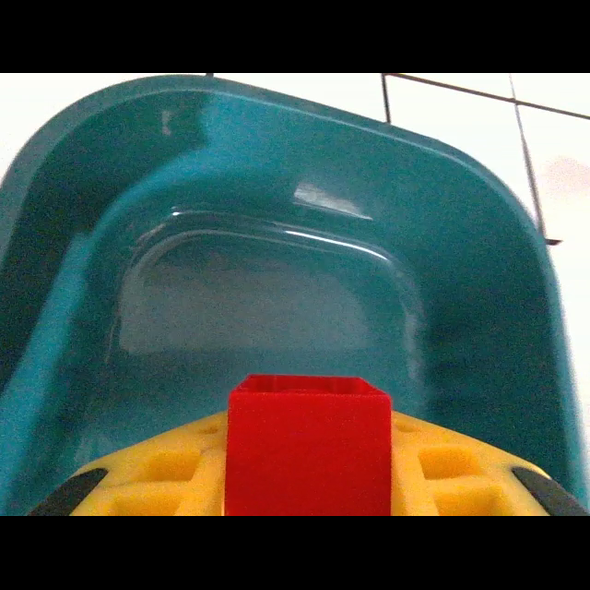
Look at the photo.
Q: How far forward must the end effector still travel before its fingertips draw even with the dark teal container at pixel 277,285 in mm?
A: Roughly 76 millimeters.
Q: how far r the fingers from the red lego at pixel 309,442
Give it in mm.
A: Roughly 36 millimeters.
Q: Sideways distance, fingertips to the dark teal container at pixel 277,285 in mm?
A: Left: 9 millimeters.
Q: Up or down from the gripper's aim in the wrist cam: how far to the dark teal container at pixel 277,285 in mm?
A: Up: 6 millimeters.
